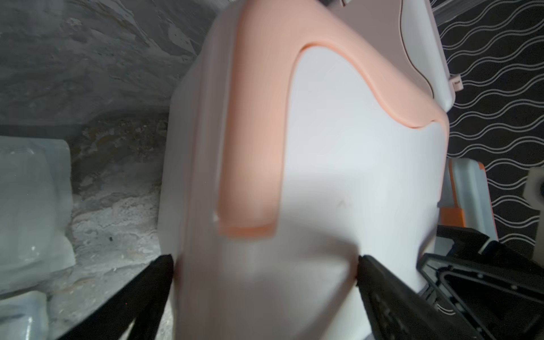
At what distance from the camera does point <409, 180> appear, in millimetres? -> It's 124 millimetres away.
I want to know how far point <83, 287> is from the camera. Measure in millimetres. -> It's roughly 147 millimetres from the lens.
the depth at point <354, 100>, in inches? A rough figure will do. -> 3 inches.
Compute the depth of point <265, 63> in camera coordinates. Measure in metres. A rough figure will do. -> Looks like 0.06 metres.
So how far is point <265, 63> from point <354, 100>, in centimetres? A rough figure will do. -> approx 4 centimetres
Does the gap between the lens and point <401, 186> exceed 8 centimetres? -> yes
